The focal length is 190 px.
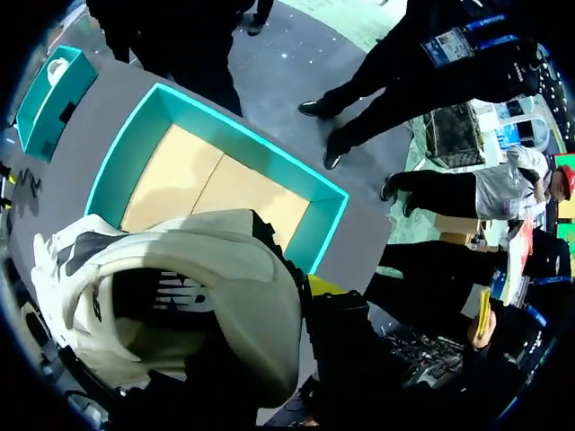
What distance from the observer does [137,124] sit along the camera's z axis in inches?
8.20

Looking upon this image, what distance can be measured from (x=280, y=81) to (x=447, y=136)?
185.4 centimetres

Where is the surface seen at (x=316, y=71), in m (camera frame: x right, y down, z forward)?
(0.212, -1.160, 1.324)

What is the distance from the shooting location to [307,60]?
130.2 cm

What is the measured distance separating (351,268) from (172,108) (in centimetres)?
53.9

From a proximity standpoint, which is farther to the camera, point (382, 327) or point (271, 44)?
point (382, 327)

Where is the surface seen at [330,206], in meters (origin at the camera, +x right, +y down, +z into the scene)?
(0.066, -0.001, 0.323)

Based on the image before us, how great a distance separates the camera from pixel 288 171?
1.001 ft

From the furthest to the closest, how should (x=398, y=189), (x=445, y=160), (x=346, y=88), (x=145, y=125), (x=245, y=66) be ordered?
(x=445, y=160), (x=398, y=189), (x=245, y=66), (x=346, y=88), (x=145, y=125)

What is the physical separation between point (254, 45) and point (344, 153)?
1211 millimetres

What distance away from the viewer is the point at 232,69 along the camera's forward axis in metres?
1.114

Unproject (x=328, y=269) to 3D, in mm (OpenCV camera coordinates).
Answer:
(89, 154, 442)

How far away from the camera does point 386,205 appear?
1495 millimetres

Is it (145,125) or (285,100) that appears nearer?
(145,125)

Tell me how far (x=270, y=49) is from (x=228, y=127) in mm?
1551

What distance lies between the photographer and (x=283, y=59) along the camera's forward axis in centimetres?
123.5

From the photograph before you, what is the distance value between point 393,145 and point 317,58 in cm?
107.7

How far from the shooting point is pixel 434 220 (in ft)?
5.793

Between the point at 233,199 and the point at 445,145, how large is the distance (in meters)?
2.261

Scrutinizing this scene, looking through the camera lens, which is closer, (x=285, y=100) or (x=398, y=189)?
(x=285, y=100)

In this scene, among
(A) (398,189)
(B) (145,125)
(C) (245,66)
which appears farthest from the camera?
(A) (398,189)

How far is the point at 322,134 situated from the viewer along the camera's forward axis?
1.319 m

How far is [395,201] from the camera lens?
60.39 inches
